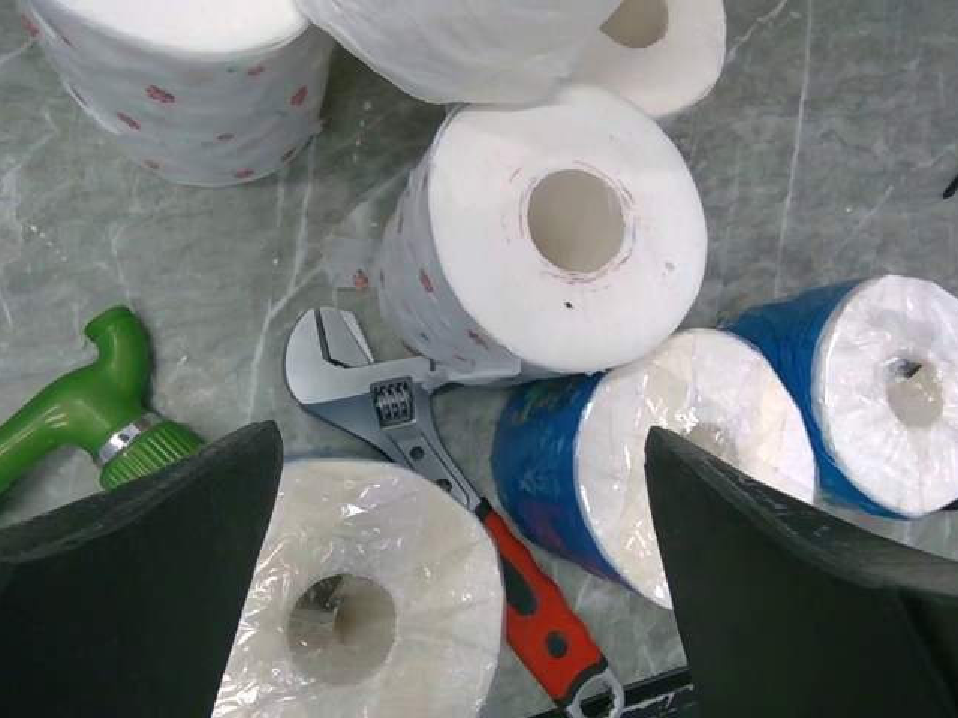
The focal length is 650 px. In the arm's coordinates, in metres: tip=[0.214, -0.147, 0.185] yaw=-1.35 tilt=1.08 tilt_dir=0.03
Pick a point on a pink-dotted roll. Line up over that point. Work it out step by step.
Pink-dotted roll: at (195, 75)
Going straight down, the gripper lands at: (350, 450)
Offset right in the image ≈ -0.072 m
Offset up in the image ≈ 0.120 m
Image right, in the arm's axes = (cos(yaw), sin(yaw)) = (cos(-1.35), sin(-1.35)) = (0.219, -0.976)
Image up, in the arm's axes = (-sin(yaw), cos(yaw)) = (0.976, 0.219)
Move = offset right × image right + offset up × image up = -0.072 × (0.219, -0.976) + 0.120 × (0.976, 0.219) = (0.101, 0.097) m
Goal = tip + move = (0.214, -0.147) + (0.101, 0.097) = (0.315, -0.050) m
Length of the move = √(0.101² + 0.097²) = 0.140 m
Lined up before the move (within 0.02 m)? 0.140 ≥ 0.02, so no
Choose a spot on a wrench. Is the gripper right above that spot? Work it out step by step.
Wrench: at (367, 395)
Going straight down, the gripper lands at: (350, 450)
Offset right in the image ≈ 0.005 m
Offset up in the image ≈ 0.026 m
Image right, in the arm's axes = (cos(yaw), sin(yaw)) = (cos(-1.35), sin(-1.35)) = (0.219, -0.976)
Image up, in the arm's axes = (-sin(yaw), cos(yaw)) = (0.976, 0.219)
Move = offset right × image right + offset up × image up = 0.005 × (0.219, -0.976) + 0.026 × (0.976, 0.219) = (0.026, 0.001) m
Goal = tip + move = (0.214, -0.147) + (0.026, 0.001) = (0.240, -0.146) m
Length of the move = √(0.026² + 0.001²) = 0.026 m
Lined up (within 0.02 m)? 0.026 ≥ 0.02, so no
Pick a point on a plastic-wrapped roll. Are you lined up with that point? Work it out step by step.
Plastic-wrapped roll: at (873, 344)
Going straight down, the gripper lands at: (350, 450)
Offset right in the image ≈ 0.210 m
Offset up in the image ≈ 0.049 m
Image right, in the arm's axes = (cos(yaw), sin(yaw)) = (cos(-1.35), sin(-1.35)) = (0.219, -0.976)
Image up, in the arm's axes = (-sin(yaw), cos(yaw)) = (0.976, 0.219)
Move = offset right × image right + offset up × image up = 0.210 × (0.219, -0.976) + 0.049 × (0.976, 0.219) = (0.094, -0.194) m
Goal = tip + move = (0.214, -0.147) + (0.094, -0.194) = (0.308, -0.341) m
Length of the move = √(0.094² + (-0.194)²) = 0.216 m
Lined up (within 0.02 m)? 0.216 ≥ 0.02, so no
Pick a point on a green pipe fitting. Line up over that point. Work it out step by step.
Green pipe fitting: at (89, 415)
Going straight down, the gripper lands at: (350, 450)
Offset right in the image ≈ -0.108 m
Offset up in the image ≈ 0.012 m
Image right, in the arm's axes = (cos(yaw), sin(yaw)) = (cos(-1.35), sin(-1.35)) = (0.219, -0.976)
Image up, in the arm's axes = (-sin(yaw), cos(yaw)) = (0.976, 0.219)
Move = offset right × image right + offset up × image up = -0.108 × (0.219, -0.976) + 0.012 × (0.976, 0.219) = (-0.012, 0.108) m
Goal = tip + move = (0.214, -0.147) + (-0.012, 0.108) = (0.202, -0.039) m
Length of the move = √((-0.012)² + 0.108²) = 0.109 m
Lined up before the move (within 0.02 m)? 0.109 ≥ 0.02, so no
